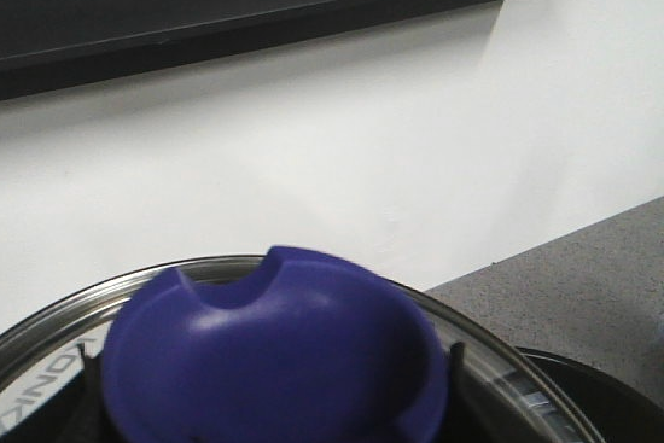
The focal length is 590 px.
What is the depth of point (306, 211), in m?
0.492
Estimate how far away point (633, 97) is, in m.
0.629
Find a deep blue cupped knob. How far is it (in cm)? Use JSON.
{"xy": [284, 388], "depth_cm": 10.2}
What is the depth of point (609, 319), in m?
0.569
